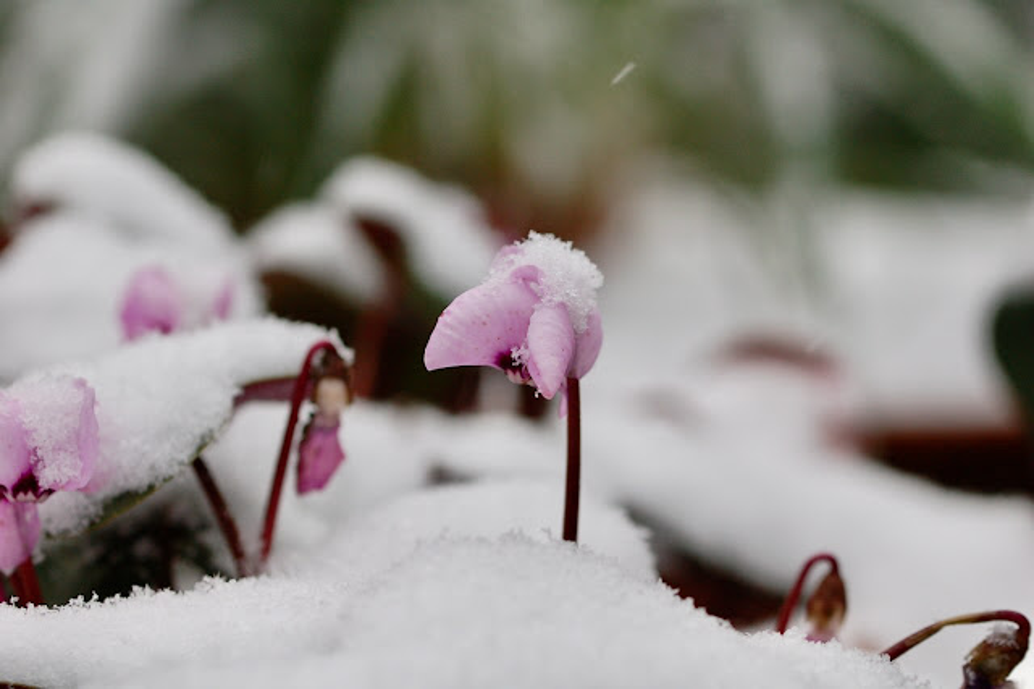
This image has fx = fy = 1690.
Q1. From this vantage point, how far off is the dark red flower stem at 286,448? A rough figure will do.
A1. Roughly 21 centimetres

